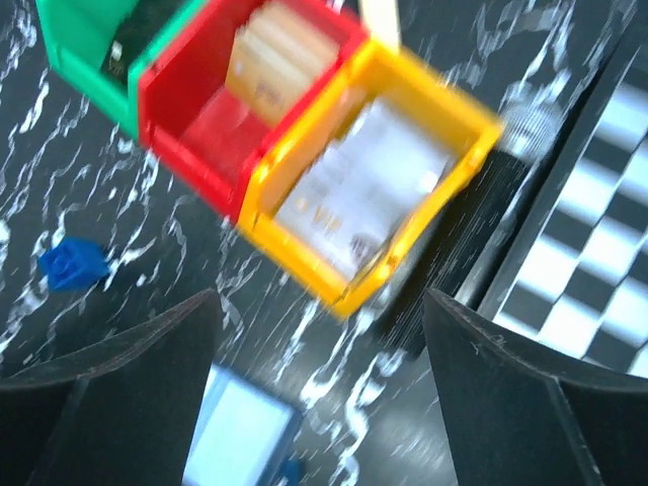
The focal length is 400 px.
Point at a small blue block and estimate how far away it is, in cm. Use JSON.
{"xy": [75, 263], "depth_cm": 33.9}
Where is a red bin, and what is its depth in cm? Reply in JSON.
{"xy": [204, 132], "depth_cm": 37.7}
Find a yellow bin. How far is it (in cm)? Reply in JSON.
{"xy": [379, 71], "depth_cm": 30.7}
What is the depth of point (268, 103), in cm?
35.8
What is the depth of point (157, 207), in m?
0.378
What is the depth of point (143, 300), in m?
0.370
